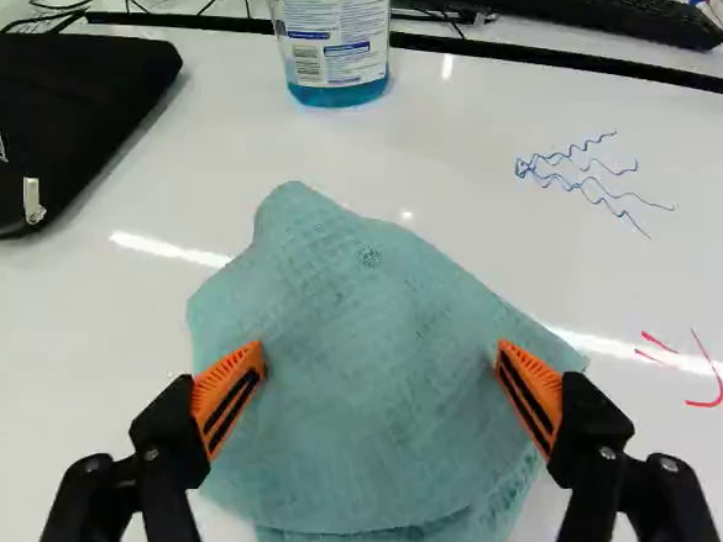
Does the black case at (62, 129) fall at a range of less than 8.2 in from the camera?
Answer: nope
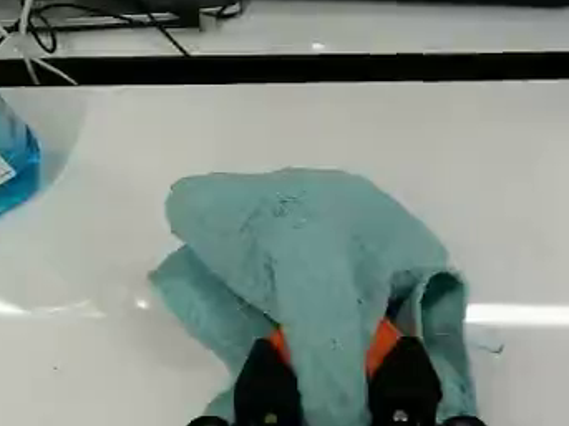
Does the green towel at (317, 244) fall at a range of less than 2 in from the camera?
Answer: nope
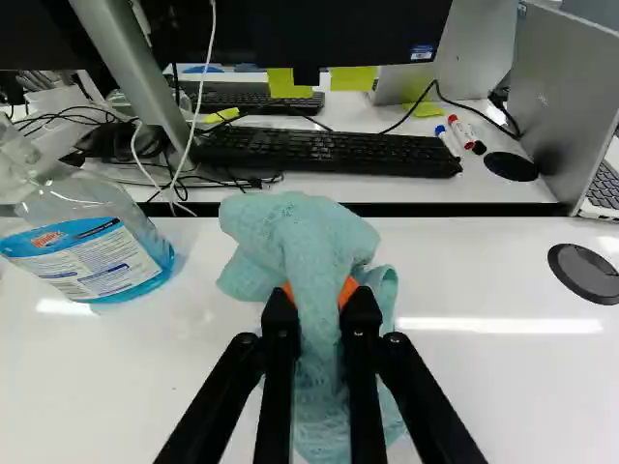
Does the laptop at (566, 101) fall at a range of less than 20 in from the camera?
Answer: yep
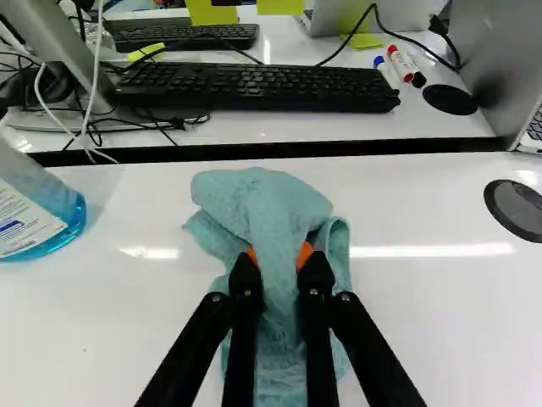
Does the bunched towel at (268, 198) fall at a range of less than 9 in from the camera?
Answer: yep
